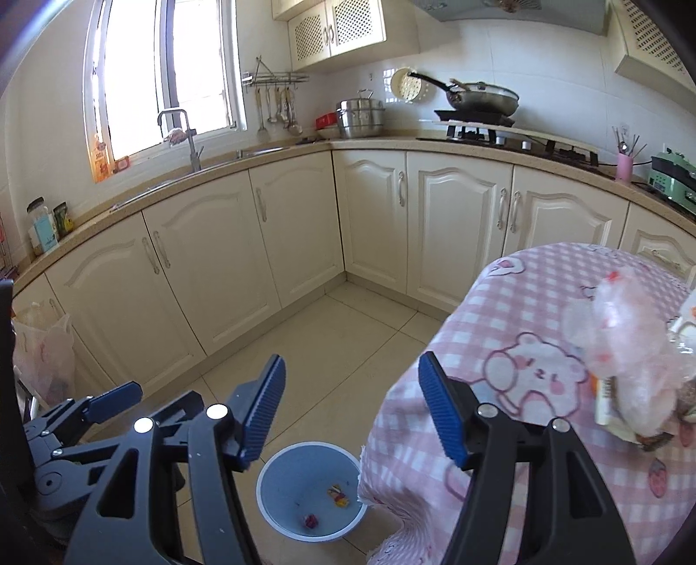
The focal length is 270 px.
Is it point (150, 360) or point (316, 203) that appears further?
point (316, 203)

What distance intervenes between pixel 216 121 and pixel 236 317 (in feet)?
4.118

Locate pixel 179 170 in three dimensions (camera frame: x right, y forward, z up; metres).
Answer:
(-0.900, 1.094, 0.631)

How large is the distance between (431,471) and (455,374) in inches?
2.54

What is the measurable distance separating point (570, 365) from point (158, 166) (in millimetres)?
1604

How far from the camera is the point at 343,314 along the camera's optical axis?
1320mm

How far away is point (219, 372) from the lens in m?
1.050

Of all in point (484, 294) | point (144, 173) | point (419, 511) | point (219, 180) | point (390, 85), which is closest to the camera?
point (419, 511)

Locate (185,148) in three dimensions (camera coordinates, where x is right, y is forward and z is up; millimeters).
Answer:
(-872, 1069, 751)

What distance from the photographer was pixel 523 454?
0.063m

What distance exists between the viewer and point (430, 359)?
4.46 inches

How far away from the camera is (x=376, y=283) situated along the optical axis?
1.392 m

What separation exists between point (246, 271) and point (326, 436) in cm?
71.0

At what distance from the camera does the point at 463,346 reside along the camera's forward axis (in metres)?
0.176

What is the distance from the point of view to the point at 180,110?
862mm

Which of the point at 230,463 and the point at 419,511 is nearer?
the point at 230,463

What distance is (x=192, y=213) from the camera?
0.786 metres
